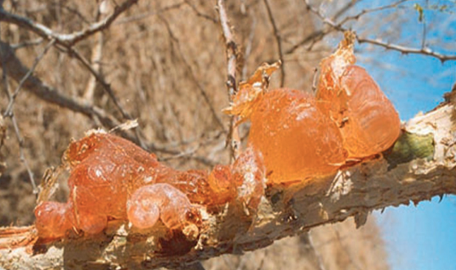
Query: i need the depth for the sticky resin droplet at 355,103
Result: approximately 11.5 in
